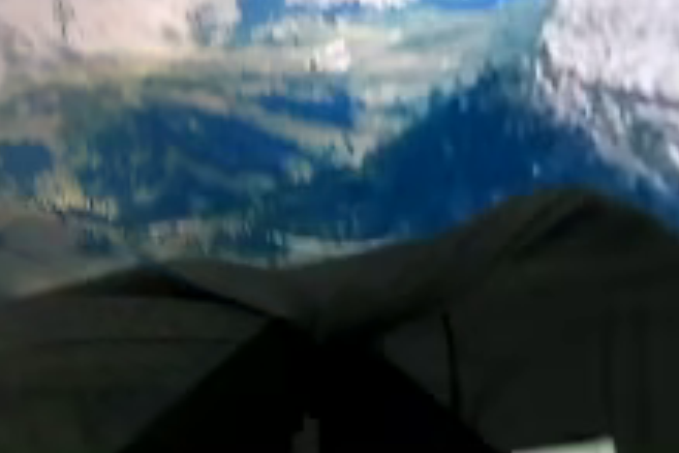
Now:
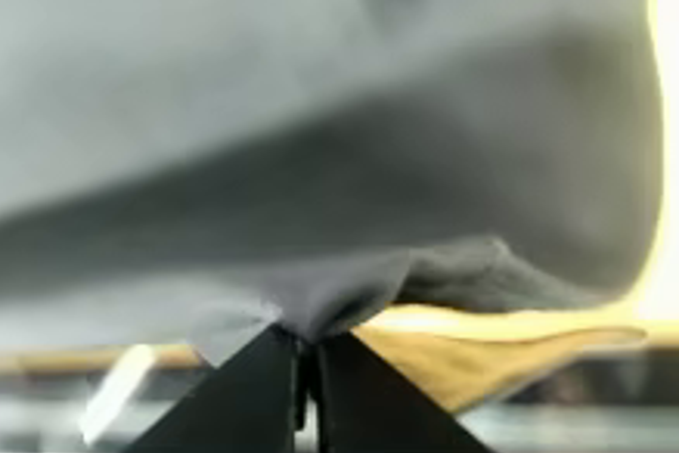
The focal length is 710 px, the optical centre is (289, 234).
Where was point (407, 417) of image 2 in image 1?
on the gripper
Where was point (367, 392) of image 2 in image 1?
on the gripper
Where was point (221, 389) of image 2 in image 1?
on the gripper
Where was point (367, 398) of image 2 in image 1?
on the gripper
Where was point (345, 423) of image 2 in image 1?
on the gripper
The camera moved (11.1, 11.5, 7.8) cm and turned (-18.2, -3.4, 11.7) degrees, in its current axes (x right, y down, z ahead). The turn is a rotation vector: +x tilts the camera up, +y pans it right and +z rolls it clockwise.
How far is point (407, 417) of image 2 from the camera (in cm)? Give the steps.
Same point in image 1: it moves with the camera, so can't triangulate
Estimated depth ≈ 11.1 cm
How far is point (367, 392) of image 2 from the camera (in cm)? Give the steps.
Same point in image 1: it moves with the camera, so can't triangulate
Estimated depth ≈ 11.8 cm
